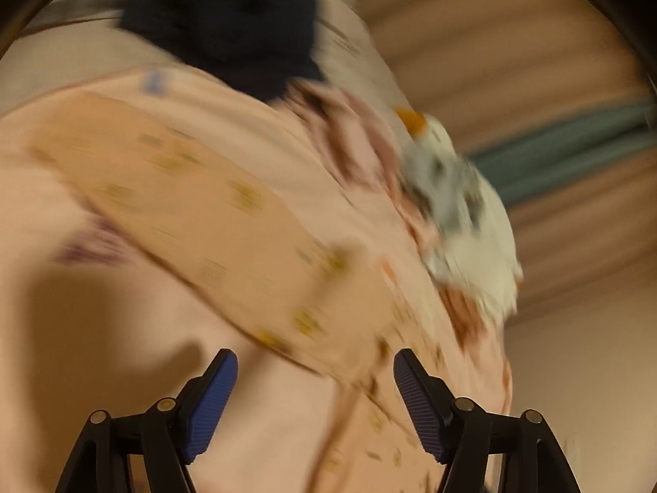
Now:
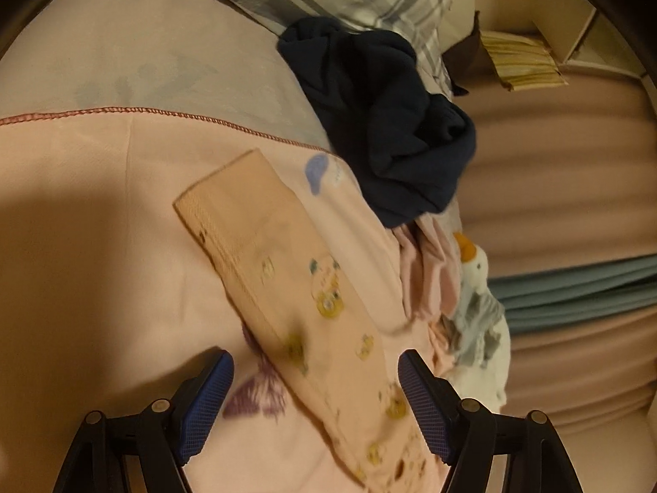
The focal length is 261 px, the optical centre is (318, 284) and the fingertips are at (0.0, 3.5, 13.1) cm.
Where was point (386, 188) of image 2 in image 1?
[244, 69]
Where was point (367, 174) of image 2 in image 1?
[216, 63]
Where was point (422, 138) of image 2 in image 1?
[250, 12]
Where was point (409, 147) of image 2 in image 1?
[242, 22]
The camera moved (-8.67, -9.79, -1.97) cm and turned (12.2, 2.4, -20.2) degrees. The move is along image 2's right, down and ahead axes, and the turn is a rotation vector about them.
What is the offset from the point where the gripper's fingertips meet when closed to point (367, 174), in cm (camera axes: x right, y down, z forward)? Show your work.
Same point in image 1: (216, 63)
Lens distortion: too large to triangulate
Depth ~ 25.1 cm
Right of the camera ~ 5.1 cm
Down from the camera ~ -11.4 cm
Offset = (right, down, depth) - fingertips = (5.1, -11.4, 25.1) - (0.0, 3.5, 13.1) = (5.1, -14.9, 12.0) cm
Would the fingertips close on that exact spot? no
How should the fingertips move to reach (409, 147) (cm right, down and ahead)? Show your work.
Same point in image 1: (242, 22)
Lens distortion: too large to triangulate
Depth ~ 21.3 cm
Right of the camera ~ 8.6 cm
Down from the camera ~ -13.0 cm
Offset = (right, down, depth) - fingertips = (8.6, -13.0, 21.3) - (0.0, 3.5, 13.1) = (8.6, -16.5, 8.2) cm
Would the fingertips close on that exact spot? no
